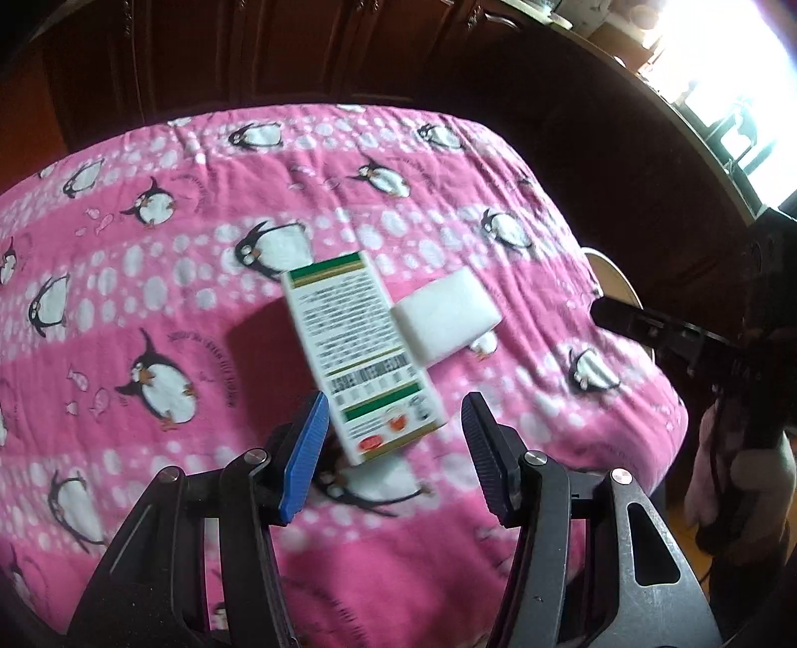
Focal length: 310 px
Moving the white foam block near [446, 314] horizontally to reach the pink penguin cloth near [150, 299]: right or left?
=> left
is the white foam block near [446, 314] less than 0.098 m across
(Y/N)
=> Y
